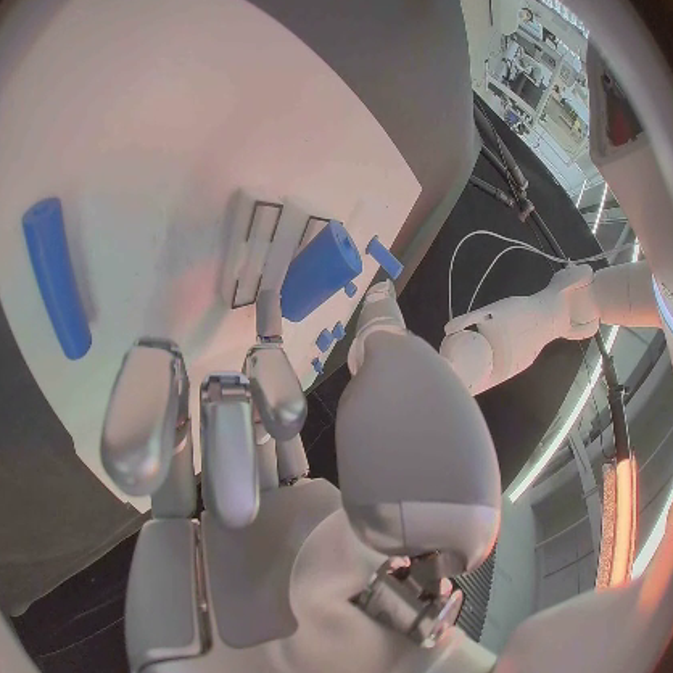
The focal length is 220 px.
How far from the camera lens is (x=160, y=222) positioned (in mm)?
68

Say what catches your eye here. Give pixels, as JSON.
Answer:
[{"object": "long blue peg", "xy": [57, 274]}]

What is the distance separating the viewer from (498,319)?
0.313m

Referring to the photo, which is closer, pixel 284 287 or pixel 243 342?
pixel 284 287

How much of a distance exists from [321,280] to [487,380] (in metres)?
0.320

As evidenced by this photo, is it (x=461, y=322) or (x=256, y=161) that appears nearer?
(x=256, y=161)

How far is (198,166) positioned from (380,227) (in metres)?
0.218

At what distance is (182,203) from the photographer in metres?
0.072

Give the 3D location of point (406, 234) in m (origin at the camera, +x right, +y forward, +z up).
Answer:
(0.123, 0.355, 0.142)

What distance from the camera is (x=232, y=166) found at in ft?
0.266

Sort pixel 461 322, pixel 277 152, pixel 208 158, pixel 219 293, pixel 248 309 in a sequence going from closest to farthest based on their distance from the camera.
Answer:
1. pixel 208 158
2. pixel 277 152
3. pixel 219 293
4. pixel 248 309
5. pixel 461 322

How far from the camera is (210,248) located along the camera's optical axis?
0.097 m

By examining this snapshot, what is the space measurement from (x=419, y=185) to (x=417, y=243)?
215 mm

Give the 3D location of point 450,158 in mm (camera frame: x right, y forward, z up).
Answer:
(199, 303, 244)

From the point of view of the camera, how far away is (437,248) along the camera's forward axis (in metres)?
0.649

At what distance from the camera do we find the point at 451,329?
342 millimetres

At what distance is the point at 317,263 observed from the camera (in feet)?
0.423

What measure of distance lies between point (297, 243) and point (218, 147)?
0.222 ft
